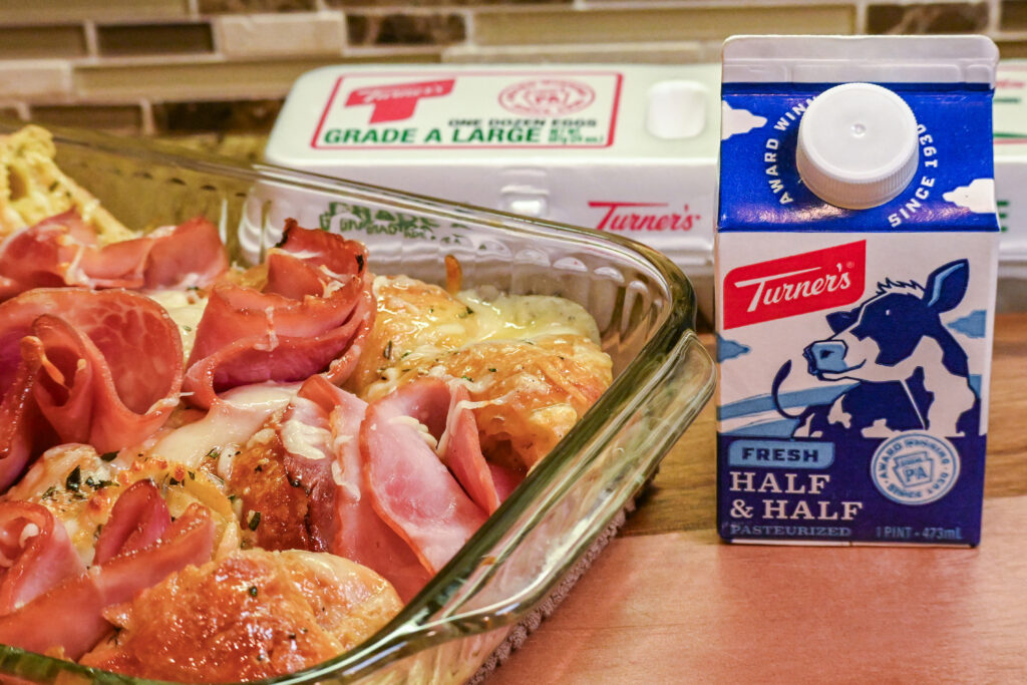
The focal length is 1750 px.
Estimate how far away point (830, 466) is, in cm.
47.0
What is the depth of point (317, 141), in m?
0.624
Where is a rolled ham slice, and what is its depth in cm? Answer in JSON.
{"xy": [355, 499], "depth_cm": 43.5}
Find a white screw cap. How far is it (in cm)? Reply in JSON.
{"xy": [858, 145], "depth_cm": 43.8}
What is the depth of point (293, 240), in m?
0.516
